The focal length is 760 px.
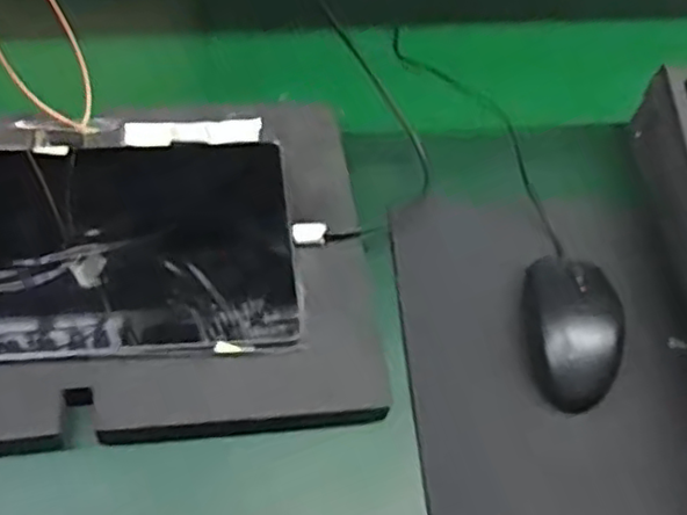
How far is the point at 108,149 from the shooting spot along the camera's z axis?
53.9cm

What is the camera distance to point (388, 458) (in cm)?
47.8

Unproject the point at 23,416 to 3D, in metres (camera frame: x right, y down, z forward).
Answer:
(-0.189, 0.094, 0.431)

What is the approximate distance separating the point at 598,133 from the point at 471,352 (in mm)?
232

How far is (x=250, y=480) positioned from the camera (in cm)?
46.0

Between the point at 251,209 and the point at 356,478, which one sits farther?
the point at 251,209

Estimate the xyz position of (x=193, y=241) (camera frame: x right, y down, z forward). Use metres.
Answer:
(-0.103, -0.011, 0.512)

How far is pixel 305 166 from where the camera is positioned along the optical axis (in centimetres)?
54.7

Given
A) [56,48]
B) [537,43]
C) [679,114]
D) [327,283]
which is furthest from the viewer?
[537,43]

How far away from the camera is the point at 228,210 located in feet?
1.735

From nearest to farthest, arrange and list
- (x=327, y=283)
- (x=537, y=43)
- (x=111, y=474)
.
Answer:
(x=111, y=474) → (x=327, y=283) → (x=537, y=43)

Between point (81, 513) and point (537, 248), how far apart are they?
1.189ft

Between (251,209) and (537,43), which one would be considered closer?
(251,209)

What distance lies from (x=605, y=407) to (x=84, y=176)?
39.2cm

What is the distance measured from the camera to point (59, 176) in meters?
0.514

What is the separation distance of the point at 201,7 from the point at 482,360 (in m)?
0.545

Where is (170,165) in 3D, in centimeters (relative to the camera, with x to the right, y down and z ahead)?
(-12.7, -6.7, 54.3)

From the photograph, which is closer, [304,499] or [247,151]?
[304,499]

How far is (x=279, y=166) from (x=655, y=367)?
11.76 inches

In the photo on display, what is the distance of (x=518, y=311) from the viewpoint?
1.826 ft

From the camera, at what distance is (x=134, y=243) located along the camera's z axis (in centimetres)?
50.3

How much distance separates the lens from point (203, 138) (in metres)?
0.559

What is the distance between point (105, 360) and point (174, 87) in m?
0.295
